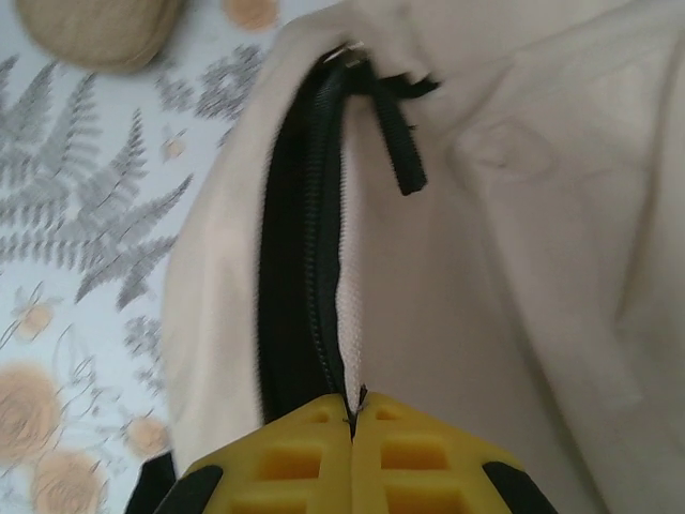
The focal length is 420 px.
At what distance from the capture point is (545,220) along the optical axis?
0.215 m

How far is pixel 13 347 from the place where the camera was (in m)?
0.184

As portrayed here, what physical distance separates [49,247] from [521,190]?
0.232 meters

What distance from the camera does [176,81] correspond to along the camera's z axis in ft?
0.700

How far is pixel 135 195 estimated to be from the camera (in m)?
0.202

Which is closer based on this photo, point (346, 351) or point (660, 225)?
point (346, 351)

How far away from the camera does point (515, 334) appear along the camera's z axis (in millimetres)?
206

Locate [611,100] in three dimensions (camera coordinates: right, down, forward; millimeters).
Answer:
(149, -88, 232)

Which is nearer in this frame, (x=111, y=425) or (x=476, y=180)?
(x=111, y=425)

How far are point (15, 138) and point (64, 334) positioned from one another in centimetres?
9.7

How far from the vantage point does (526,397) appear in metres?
0.201

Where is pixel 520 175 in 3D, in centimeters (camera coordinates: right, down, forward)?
(9.2, -4.3, 21.8)

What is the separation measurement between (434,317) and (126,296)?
146 millimetres

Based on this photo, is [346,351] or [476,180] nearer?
[346,351]

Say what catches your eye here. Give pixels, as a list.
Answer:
- zip (294, 246)

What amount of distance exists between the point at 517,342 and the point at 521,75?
0.144 meters

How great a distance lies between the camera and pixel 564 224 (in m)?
0.216

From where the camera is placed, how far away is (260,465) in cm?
6.6
